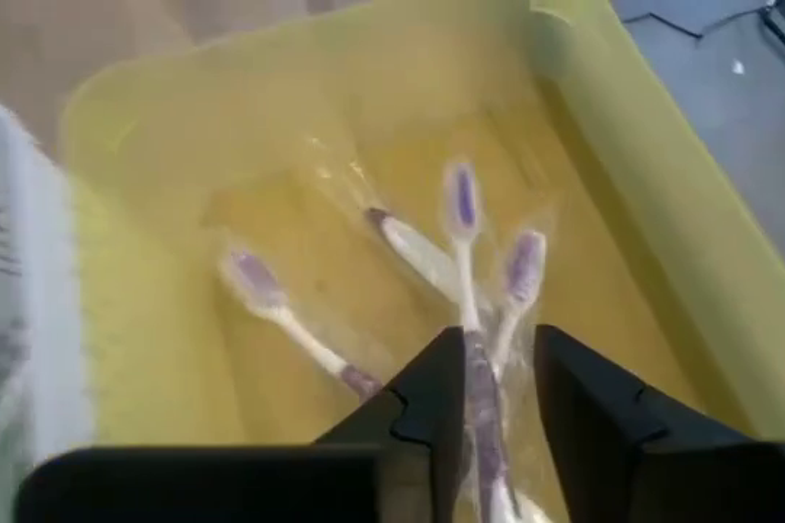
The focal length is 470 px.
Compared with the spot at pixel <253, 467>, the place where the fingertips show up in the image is higher.
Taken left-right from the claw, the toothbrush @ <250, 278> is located 0.094 m left.
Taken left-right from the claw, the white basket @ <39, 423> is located 0.095 m left.
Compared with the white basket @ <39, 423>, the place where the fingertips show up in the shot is higher.
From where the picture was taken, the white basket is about 0.093 m away.
